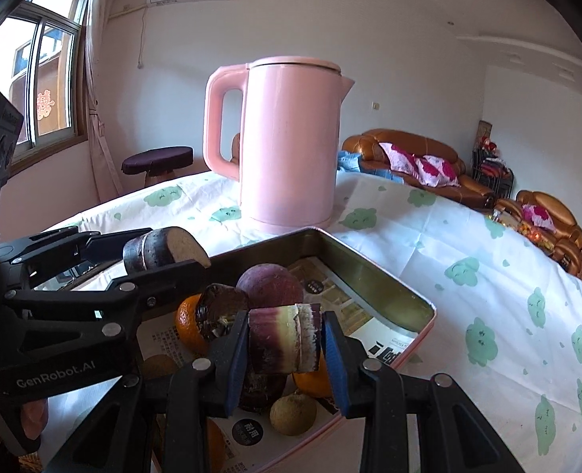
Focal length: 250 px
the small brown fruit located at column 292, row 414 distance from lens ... 10 cm
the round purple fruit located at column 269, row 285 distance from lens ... 16 cm
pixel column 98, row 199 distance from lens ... 165 cm
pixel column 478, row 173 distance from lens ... 295 cm
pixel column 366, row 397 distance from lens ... 6 cm
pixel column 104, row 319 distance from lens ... 7 cm
